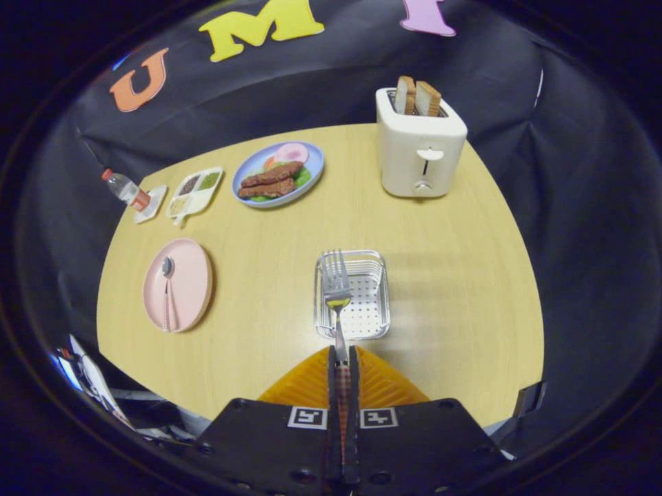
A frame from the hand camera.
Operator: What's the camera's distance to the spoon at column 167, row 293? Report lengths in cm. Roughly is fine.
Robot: Around 36 cm.
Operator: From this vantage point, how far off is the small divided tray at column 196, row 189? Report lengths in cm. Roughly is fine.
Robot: Around 48 cm.
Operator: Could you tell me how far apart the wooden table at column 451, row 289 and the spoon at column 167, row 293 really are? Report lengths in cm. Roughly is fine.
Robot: Around 53 cm.
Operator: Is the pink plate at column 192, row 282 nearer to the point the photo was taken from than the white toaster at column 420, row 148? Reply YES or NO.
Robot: NO.
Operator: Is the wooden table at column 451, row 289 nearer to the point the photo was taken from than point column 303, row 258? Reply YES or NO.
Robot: YES.
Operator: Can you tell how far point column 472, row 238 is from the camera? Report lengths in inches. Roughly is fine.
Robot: Around 13 in.
